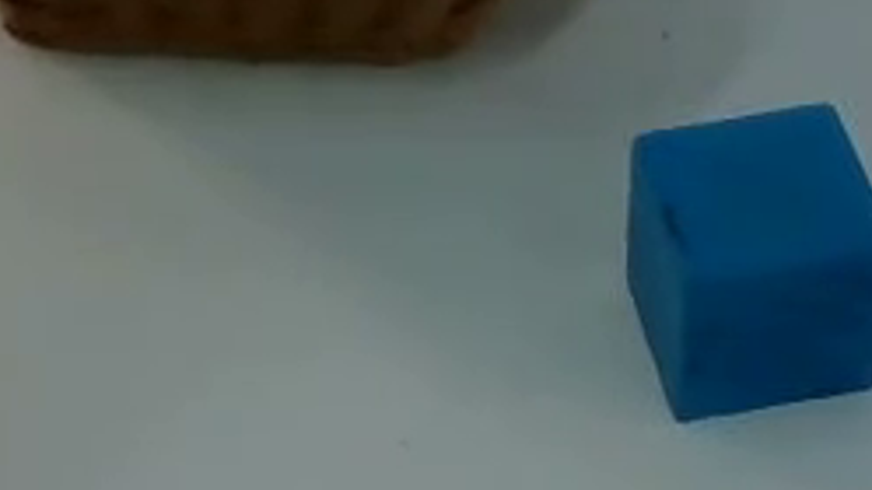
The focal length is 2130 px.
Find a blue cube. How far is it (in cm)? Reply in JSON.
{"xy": [765, 257], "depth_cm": 47.3}
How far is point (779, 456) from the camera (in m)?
0.497
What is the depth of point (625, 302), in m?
0.534
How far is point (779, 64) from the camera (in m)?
0.587
